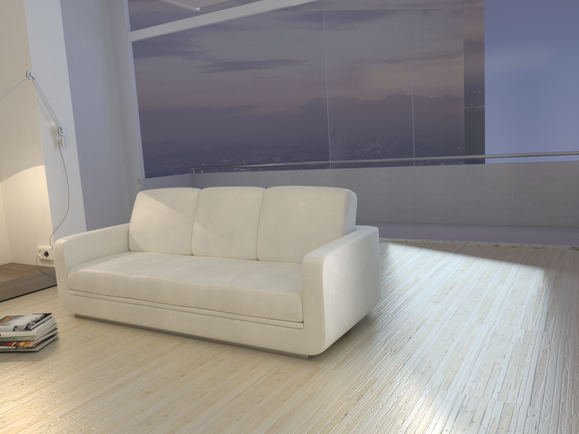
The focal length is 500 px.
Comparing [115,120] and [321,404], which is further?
[115,120]

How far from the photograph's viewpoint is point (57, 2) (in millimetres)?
4478

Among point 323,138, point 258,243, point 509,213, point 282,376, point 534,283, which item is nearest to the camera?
point 282,376

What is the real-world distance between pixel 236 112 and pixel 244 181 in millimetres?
3458

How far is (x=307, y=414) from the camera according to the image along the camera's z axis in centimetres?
211

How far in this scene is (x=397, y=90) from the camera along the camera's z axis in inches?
211

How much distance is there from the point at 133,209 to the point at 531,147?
369cm

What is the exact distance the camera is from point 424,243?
17.7 feet

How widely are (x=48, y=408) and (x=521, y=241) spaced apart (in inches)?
172

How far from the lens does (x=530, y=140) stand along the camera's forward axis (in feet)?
15.7

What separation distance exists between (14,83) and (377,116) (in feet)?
11.7

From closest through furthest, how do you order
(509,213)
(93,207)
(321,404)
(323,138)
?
(321,404), (509,213), (93,207), (323,138)

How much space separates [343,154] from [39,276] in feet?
11.1

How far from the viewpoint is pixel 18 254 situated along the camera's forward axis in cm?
480

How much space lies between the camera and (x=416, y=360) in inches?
101

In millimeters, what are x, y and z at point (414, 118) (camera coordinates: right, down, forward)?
(1324, -1037, 5302)

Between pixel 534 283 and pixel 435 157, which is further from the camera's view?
pixel 435 157

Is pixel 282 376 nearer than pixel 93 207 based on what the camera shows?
Yes

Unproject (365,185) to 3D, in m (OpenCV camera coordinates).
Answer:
(0.86, -0.36, 5.69)

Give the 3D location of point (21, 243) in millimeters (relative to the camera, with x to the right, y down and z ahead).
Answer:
(-2544, 249, 4754)

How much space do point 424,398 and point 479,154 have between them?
3448 mm

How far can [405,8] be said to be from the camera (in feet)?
17.0

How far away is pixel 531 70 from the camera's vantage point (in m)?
4.69
